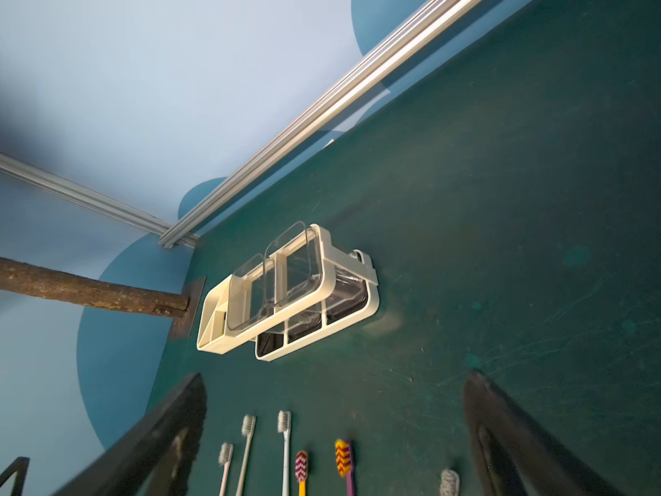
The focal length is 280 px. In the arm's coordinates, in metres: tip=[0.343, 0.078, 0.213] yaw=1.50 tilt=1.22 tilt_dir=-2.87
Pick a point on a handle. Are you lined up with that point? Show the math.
Handle: at (243, 460)
Spot straight below the gripper: (505, 422)
Error right in the image ≈ -0.348 m
Error up in the image ≈ -0.033 m
Image right, in the arm's axes = (cos(yaw), sin(yaw)) = (cos(1.50), sin(1.50)) = (0.071, 0.997)
Image up, in the arm's axes = (-sin(yaw), cos(yaw)) = (-0.997, 0.071)
Move = error right · image right + error up · image up = -0.348 · (0.071, 0.997) + (-0.033) · (-0.997, 0.071) = (0.008, -0.349) m
Target = tip + move = (0.343, 0.078) + (0.008, -0.349) = (0.351, -0.271) m
Length of the move = √(0.008² + (-0.349)²) = 0.349 m
Lined up (within 0.02 m)? 0.349 ≥ 0.02, so no
